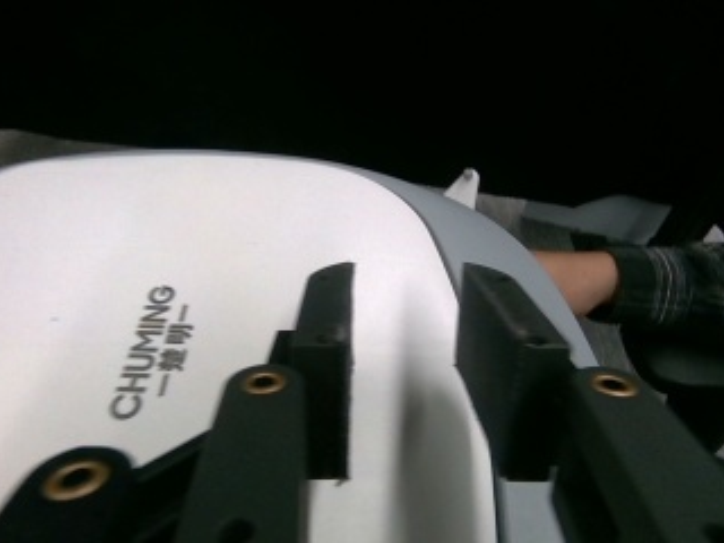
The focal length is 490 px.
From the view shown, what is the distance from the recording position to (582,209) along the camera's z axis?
4.556ft

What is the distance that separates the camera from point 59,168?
0.548 ft

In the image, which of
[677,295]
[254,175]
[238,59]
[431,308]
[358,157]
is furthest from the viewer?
[358,157]

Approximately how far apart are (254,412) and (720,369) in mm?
458

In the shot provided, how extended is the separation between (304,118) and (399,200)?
115.1cm

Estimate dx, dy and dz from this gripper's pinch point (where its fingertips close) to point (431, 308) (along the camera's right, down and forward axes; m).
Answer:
(0.009, 0.003, 0.025)

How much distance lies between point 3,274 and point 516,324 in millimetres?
138

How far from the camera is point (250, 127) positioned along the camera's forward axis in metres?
1.292

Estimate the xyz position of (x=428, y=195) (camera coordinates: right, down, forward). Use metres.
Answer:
(0.024, -0.028, 0.180)

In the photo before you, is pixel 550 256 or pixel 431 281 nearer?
pixel 431 281

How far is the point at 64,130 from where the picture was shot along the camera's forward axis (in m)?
1.378

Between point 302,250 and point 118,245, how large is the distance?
0.051 meters

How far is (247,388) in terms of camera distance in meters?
0.067

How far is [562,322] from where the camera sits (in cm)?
13.1

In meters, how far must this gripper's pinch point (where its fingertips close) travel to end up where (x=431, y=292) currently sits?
0.031

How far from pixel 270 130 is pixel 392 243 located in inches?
47.81

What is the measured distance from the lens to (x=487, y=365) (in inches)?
3.43

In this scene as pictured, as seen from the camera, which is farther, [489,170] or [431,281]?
[489,170]

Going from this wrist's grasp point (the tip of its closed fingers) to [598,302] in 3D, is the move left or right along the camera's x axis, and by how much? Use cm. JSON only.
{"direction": "right", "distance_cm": 17.8}

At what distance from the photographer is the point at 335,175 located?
0.587ft

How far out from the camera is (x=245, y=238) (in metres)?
0.146

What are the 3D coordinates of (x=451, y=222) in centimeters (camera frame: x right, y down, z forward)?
(3.0, -1.6, 16.6)

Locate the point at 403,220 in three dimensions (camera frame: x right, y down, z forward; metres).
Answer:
(0.014, -0.017, 0.165)

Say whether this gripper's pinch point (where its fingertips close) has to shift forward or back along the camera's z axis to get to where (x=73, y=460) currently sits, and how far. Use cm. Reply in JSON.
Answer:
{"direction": "back", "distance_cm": 5.7}

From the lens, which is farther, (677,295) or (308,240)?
(677,295)

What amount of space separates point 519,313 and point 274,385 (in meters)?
0.043

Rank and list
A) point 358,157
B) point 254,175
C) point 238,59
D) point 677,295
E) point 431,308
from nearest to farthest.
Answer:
point 431,308 → point 254,175 → point 677,295 → point 238,59 → point 358,157
